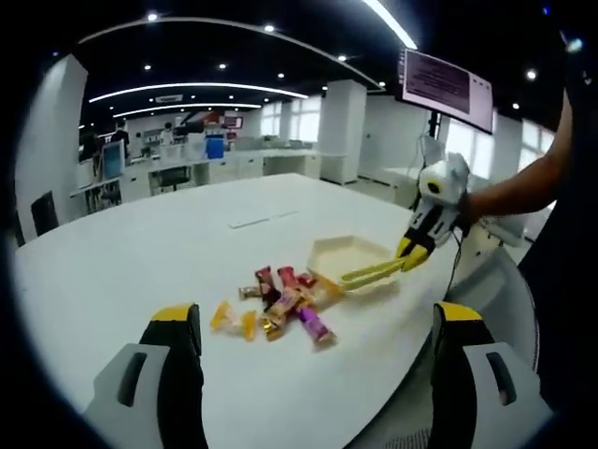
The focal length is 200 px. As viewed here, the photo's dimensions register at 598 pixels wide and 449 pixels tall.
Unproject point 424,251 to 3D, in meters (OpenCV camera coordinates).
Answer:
(0.170, 0.045, 0.268)

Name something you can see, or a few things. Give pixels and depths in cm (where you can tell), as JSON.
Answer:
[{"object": "white worktop", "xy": [121, 271]}, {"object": "cream hexagonal container", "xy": [348, 254], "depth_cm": 49.4}, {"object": "wrapped snacks", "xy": [280, 301], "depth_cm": 30.7}]

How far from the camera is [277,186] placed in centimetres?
107.4

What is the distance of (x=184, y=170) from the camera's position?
103.89 inches

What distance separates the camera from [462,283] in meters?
0.351

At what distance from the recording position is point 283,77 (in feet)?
13.684

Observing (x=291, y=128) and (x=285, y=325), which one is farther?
(x=291, y=128)

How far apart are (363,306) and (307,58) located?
14.886 feet

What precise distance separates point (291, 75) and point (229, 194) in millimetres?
4819

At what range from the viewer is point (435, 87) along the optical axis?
2.223ft

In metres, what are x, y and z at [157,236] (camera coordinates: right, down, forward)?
(-0.494, 0.046, 0.477)

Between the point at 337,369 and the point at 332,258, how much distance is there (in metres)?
0.280

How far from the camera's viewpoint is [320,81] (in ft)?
14.230

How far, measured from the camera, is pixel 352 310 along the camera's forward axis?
1.087 feet

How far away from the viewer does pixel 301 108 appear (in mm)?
5623

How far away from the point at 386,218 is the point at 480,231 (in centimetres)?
322.2

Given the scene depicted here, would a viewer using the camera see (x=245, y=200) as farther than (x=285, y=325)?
Yes

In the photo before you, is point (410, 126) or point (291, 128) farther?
point (291, 128)
